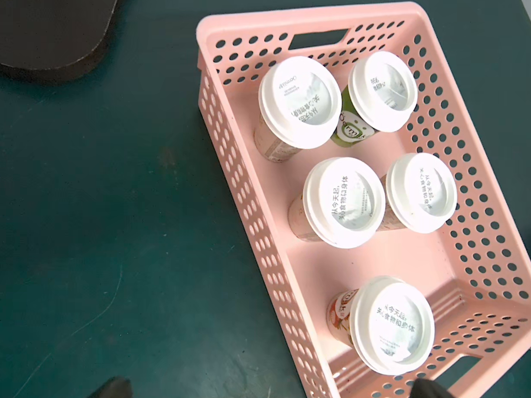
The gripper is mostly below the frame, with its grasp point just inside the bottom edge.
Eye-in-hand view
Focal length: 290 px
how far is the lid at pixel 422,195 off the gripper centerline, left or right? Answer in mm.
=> Right 139 mm.
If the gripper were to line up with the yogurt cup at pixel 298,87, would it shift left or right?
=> Right.
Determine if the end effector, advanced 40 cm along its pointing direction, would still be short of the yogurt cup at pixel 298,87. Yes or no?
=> No.
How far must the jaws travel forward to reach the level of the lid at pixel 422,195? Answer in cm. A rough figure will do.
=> 19 cm.
